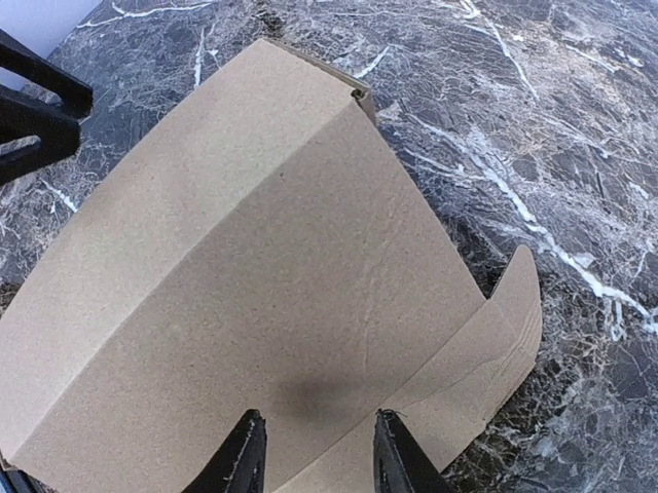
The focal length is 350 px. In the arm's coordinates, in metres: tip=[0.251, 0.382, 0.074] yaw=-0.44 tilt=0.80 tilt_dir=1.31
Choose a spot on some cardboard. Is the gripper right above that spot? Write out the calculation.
Cardboard: pixel (259, 261)
Spot straight below the gripper: (330, 417)
Offset right in the image ≈ -0.012 m
Offset up in the image ≈ 0.044 m
Image right, in the arm's axes = (cos(yaw), sin(yaw)) = (cos(-0.44), sin(-0.44)) = (0.905, -0.426)
Image up, in the arm's axes = (-sin(yaw), cos(yaw)) = (0.426, 0.905)
Move = offset right * image right + offset up * image up = -0.012 * (0.905, -0.426) + 0.044 * (0.426, 0.905) = (0.008, 0.045) m
Goal = tip + move = (0.251, 0.382) + (0.008, 0.045) = (0.259, 0.427) m
Length of the move = sqrt(0.008^2 + 0.045^2) = 0.046 m
Lined up (within 0.02 m)? 0.046 >= 0.02, so no
